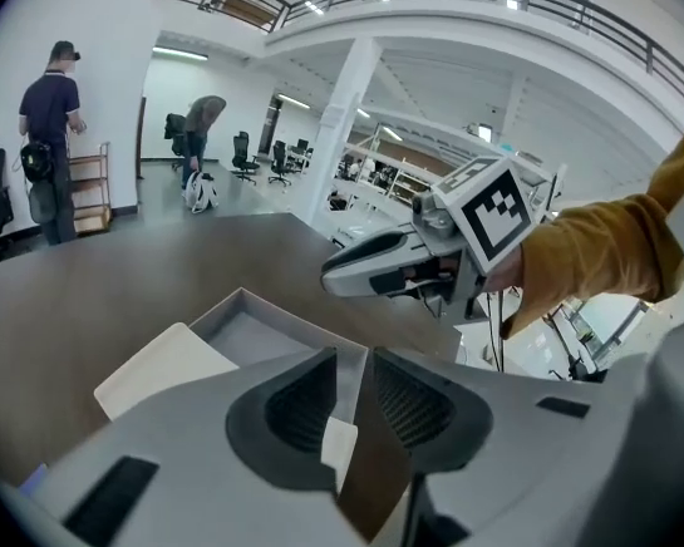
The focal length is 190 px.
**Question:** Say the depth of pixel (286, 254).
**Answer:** Approximately 543 mm

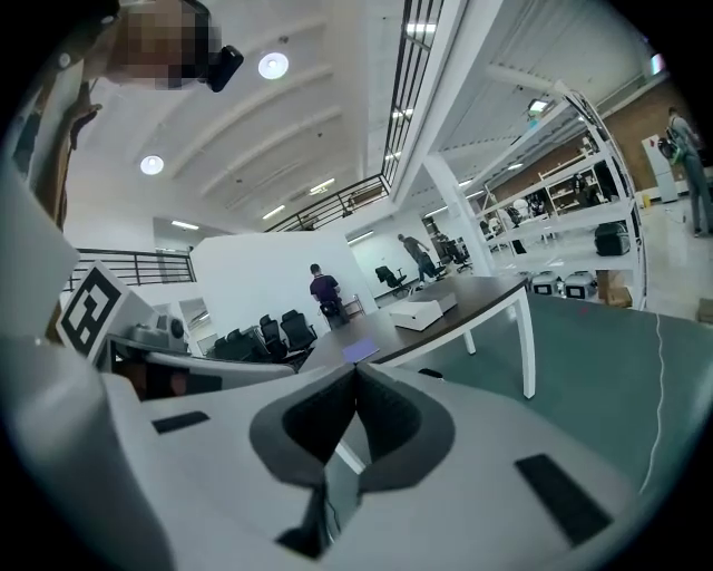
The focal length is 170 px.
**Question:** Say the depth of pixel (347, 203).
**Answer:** Approximately 5223 mm

